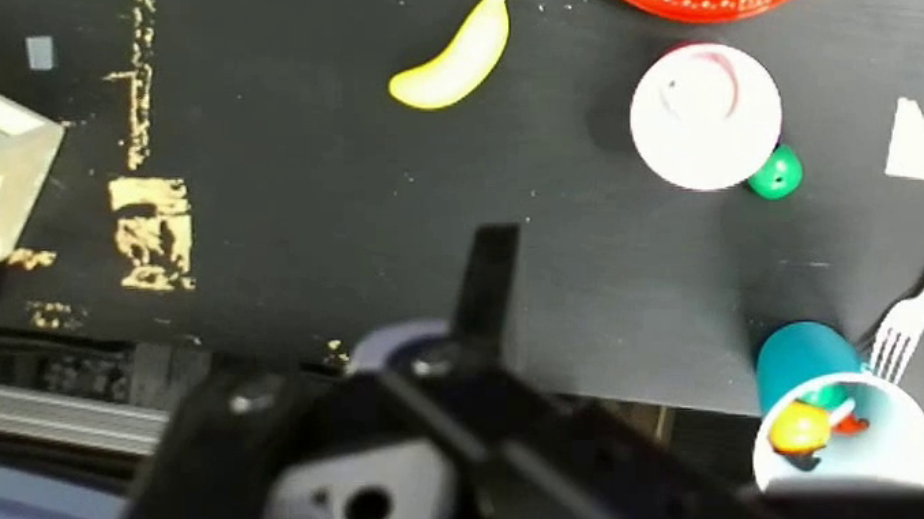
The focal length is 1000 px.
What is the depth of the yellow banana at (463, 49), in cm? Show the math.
Real size ≈ 8.3 cm
Edges: (411, 107), (505, 5)
Apparent size = √((505 − 411)² + (107 − 5)²) = 139 px
Depth = focal length × real size ÷ apparent size = 1000 × 8.3 ÷ 139 = 59.7 cm
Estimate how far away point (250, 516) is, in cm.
9.0
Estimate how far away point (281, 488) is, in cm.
9.7
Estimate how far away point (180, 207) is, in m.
0.638
